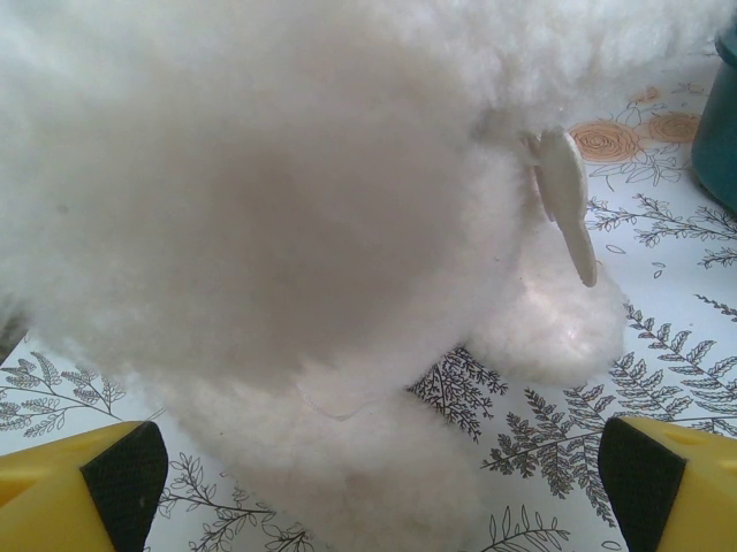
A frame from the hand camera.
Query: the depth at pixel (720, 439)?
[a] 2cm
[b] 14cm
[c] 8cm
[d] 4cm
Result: [c]
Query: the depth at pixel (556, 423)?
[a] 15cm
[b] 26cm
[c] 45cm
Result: [a]
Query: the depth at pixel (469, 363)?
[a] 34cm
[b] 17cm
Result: [b]
